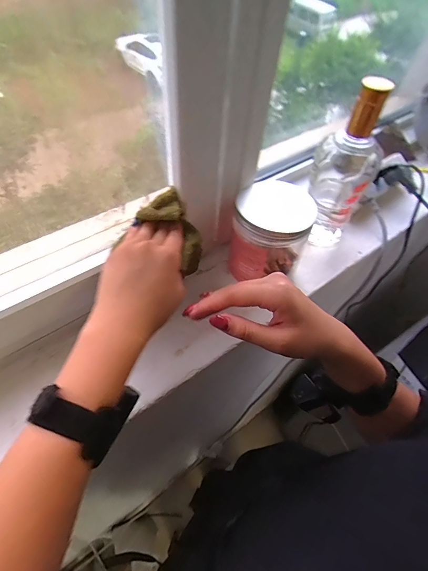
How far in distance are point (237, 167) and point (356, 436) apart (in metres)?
0.351

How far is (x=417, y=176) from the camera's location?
1.640 feet

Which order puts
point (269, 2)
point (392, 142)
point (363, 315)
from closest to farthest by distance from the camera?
1. point (269, 2)
2. point (392, 142)
3. point (363, 315)

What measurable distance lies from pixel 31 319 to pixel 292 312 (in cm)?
29.4

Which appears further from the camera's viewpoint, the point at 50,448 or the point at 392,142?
the point at 392,142

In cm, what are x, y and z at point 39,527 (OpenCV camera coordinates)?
(-10.5, 14.6, 18.9)

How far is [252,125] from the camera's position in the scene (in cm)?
32.7

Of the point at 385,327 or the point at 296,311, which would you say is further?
the point at 385,327

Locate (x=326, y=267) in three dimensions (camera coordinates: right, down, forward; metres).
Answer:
(0.168, -0.027, 0.469)

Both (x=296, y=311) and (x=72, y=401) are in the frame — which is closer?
(x=72, y=401)

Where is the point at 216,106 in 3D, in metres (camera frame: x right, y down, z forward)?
(0.003, -0.159, 0.280)

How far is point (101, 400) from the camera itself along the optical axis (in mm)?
234

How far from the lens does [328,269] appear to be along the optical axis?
46.6 cm

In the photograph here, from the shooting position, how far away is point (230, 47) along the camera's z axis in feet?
0.802

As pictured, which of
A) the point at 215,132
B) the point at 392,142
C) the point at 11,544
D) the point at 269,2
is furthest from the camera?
the point at 392,142

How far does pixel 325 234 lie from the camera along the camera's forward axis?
500 mm

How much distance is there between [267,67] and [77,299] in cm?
31.5

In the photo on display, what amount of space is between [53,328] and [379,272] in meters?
0.568

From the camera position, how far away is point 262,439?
112.6cm

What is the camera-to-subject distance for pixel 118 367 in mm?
252

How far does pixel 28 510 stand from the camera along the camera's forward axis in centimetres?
18.7

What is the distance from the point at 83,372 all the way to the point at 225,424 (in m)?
0.753

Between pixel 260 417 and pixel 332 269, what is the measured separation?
2.730ft
